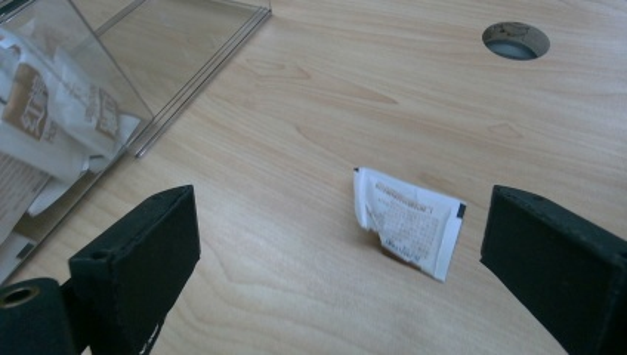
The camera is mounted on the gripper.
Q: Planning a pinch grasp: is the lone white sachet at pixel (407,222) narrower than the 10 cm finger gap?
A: yes
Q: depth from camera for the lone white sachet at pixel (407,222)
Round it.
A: 7 in
